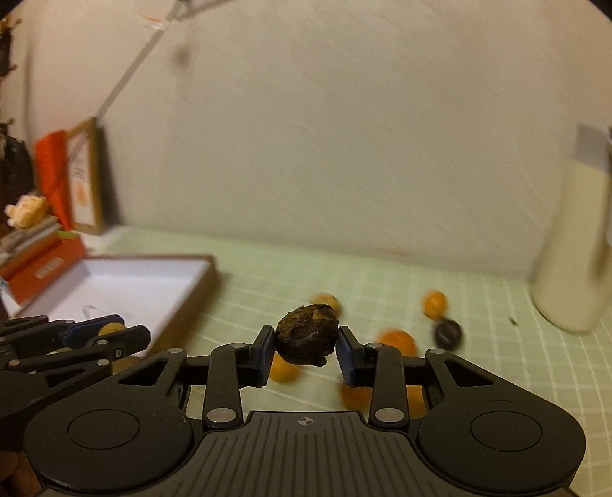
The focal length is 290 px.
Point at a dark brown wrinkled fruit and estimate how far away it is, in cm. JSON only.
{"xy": [306, 333], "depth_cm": 13.3}
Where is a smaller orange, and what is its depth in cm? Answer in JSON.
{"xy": [434, 302], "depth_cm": 32.5}
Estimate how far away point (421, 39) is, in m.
0.294
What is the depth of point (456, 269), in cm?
44.8
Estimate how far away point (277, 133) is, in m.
0.458
